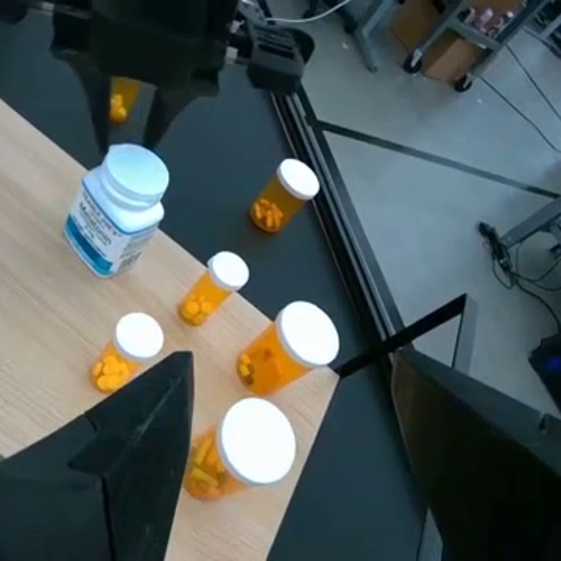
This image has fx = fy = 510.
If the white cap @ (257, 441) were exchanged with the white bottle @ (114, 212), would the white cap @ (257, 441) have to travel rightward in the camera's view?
no

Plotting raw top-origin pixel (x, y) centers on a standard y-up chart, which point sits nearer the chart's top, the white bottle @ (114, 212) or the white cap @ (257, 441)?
the white cap

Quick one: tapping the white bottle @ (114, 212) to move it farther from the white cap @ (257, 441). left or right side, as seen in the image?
right

